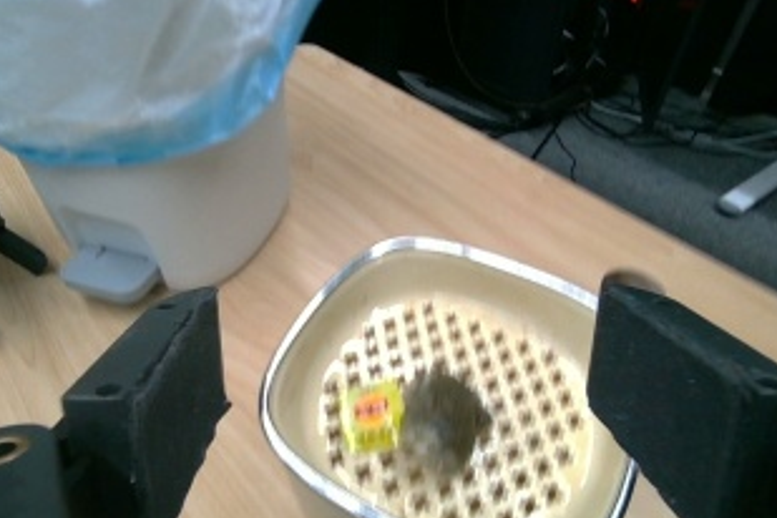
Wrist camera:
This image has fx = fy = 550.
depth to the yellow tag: 23.5 centimeters
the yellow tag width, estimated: 2.5 centimeters
